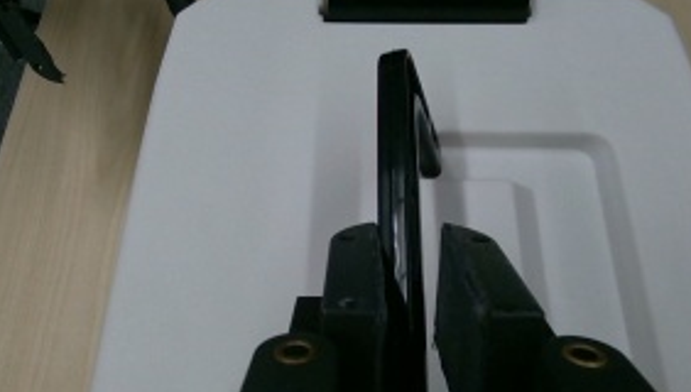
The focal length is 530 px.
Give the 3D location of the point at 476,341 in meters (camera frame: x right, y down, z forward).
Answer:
(0.018, 0.021, 0.073)

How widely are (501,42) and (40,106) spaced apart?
0.298 m

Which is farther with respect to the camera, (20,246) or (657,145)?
(20,246)

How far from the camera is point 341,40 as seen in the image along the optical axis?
7.51 inches

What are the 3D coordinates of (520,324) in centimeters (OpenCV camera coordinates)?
(2.4, 1.7, 7.1)

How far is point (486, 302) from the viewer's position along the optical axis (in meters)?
0.074

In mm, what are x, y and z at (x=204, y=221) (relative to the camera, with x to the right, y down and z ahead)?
(-42, 8, 159)

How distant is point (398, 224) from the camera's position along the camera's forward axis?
0.100 m

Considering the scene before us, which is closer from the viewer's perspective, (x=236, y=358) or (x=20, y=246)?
(x=236, y=358)

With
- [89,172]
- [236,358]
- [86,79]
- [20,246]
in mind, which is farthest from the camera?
[86,79]

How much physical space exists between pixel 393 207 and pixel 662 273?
0.315 feet

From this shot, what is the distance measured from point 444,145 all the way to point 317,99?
4.5 centimetres

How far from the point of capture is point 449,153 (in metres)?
0.172

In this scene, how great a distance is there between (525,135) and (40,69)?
9.00 inches

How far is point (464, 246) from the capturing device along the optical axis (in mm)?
91

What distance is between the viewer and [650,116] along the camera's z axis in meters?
0.176

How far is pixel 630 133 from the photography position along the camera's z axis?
0.172 m

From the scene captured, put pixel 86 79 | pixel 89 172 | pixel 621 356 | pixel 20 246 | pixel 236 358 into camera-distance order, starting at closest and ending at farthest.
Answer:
pixel 621 356 → pixel 236 358 → pixel 20 246 → pixel 89 172 → pixel 86 79

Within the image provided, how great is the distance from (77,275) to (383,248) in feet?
0.830

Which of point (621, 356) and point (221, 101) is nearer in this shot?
point (621, 356)

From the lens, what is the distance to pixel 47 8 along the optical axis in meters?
0.391

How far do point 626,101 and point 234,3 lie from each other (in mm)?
142

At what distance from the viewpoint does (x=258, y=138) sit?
0.172 metres
